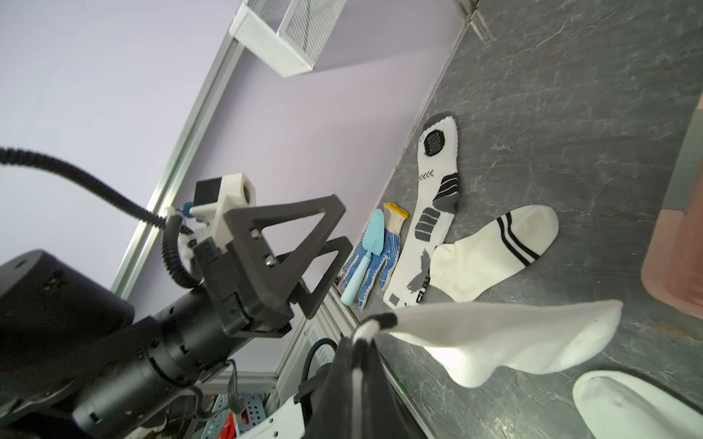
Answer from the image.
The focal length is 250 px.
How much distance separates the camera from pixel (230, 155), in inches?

18

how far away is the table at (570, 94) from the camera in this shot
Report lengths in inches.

13

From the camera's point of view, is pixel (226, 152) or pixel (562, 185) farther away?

pixel (226, 152)

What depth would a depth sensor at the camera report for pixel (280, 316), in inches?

6

